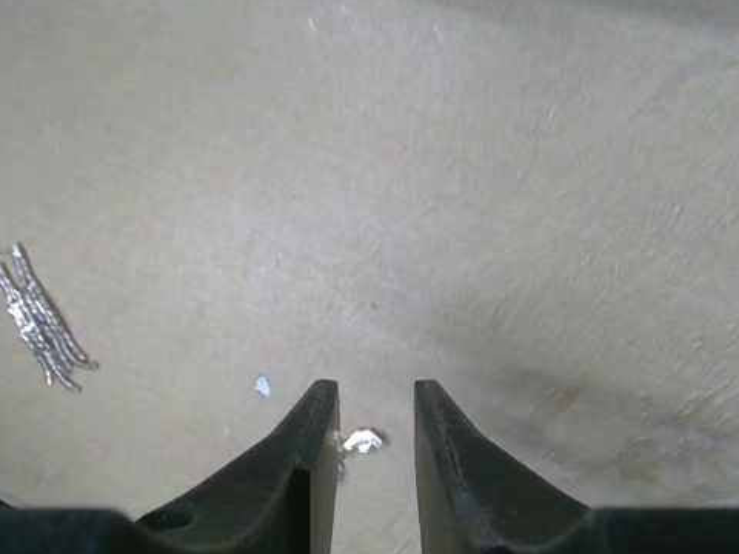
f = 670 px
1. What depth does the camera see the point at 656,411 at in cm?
About 15.7 cm.
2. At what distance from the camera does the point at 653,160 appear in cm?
About 14.8 cm.
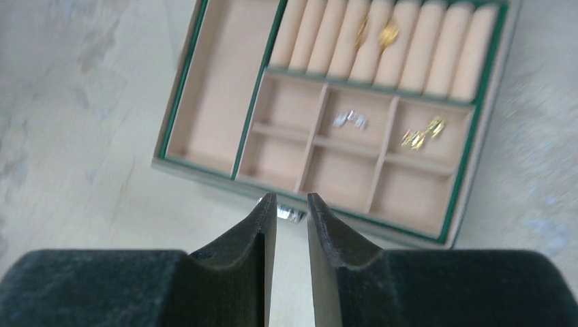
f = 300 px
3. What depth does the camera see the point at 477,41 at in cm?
About 18.4 cm.
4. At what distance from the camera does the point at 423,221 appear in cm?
About 19.3 cm.
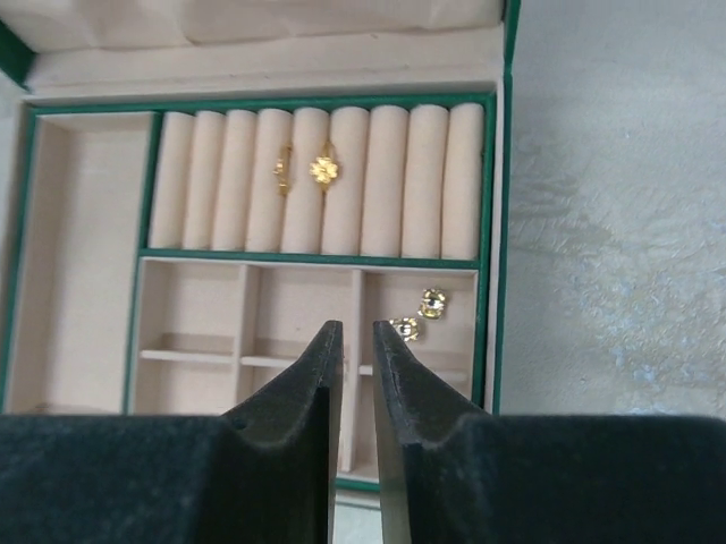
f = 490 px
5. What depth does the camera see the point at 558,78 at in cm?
About 24.3 cm.
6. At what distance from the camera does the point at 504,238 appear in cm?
About 18.4 cm.
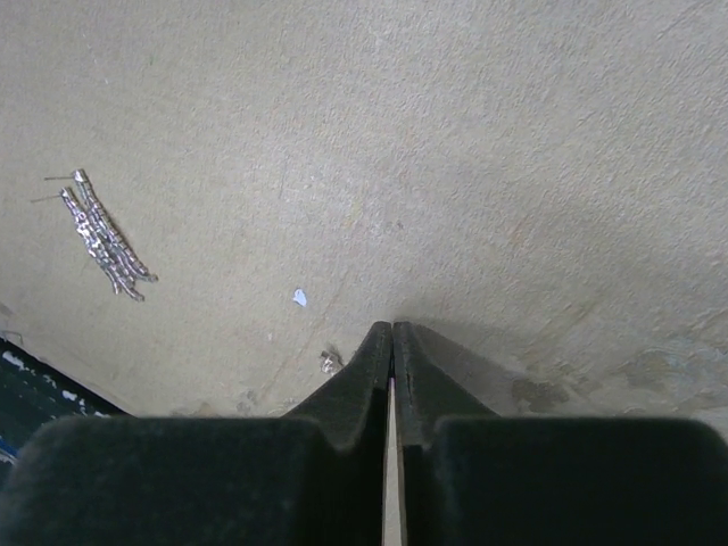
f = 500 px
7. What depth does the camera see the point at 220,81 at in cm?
About 15.1 cm.
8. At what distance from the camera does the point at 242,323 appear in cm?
About 17.9 cm.
